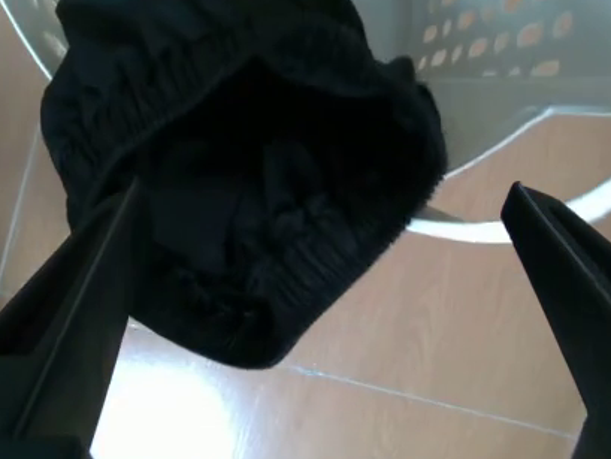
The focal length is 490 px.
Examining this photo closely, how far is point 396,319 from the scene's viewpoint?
0.656m

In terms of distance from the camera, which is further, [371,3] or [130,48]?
[371,3]

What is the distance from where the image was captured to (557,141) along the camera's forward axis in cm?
66.0

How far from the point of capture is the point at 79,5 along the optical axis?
254 millimetres

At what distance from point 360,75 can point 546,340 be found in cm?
60.6

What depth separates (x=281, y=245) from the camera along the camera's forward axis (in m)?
0.253

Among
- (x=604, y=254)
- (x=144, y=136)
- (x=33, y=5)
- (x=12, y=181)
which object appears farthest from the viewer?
(x=12, y=181)

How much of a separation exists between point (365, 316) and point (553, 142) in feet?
1.125

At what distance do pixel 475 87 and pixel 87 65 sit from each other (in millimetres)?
310

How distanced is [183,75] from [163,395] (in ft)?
1.645

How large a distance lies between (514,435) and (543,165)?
385 mm

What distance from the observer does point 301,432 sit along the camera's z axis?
654 millimetres

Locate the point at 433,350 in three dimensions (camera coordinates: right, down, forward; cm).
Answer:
(17.5, 16.4, 67.0)

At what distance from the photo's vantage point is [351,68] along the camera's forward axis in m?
0.224

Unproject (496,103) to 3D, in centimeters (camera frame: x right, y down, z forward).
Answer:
(14.4, -9.5, 36.9)

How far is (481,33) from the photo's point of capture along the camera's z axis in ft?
1.452

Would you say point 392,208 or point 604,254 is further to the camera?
point 392,208

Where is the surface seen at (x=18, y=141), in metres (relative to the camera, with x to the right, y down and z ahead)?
(-0.334, -0.103, 0.556)

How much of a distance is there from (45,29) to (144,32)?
0.083m

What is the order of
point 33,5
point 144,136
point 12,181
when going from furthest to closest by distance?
1. point 12,181
2. point 33,5
3. point 144,136

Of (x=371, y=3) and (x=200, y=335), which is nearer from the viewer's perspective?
(x=200, y=335)

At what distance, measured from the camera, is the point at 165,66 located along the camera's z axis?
22.9 cm

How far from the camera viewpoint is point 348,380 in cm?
65.6
